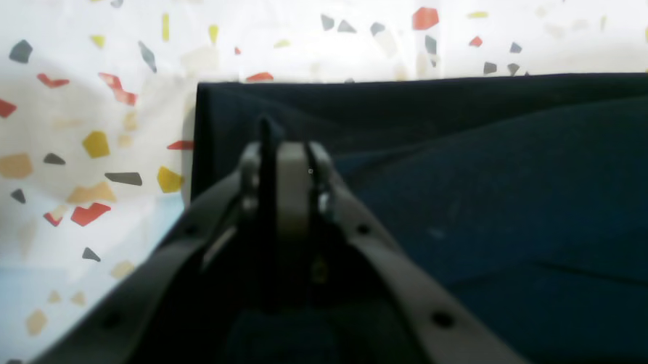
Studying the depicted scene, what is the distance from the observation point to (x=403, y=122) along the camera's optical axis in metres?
0.197

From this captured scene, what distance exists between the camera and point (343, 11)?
8.20 inches

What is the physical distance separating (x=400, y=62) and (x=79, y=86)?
161 millimetres

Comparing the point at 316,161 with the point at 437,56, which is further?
the point at 437,56

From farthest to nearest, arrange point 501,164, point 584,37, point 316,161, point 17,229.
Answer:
point 584,37, point 501,164, point 17,229, point 316,161

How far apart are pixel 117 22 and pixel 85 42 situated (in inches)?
0.68

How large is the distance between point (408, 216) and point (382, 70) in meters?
0.079

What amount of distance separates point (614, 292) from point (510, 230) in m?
0.072

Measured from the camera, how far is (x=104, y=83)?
177 millimetres

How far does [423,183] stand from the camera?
0.190 meters

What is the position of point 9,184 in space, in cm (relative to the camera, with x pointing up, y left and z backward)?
(-0.1, 14.1, -16.1)

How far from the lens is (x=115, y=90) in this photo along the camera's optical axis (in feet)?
0.585

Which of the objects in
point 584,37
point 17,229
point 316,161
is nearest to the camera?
point 316,161

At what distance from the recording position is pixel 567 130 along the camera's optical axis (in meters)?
0.210

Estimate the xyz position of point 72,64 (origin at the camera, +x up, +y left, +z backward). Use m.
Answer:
(0.055, 0.117, -0.172)

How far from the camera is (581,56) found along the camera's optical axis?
24.7 cm

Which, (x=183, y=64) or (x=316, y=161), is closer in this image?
(x=316, y=161)

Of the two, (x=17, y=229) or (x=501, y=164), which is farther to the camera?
(x=501, y=164)

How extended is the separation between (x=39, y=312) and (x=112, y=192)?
2.53 inches

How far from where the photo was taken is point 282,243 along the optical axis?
0.324 ft

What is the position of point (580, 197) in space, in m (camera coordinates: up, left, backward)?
(-0.008, -0.126, -0.210)

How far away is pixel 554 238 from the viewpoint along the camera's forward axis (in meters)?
0.209

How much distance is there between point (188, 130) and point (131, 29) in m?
0.054
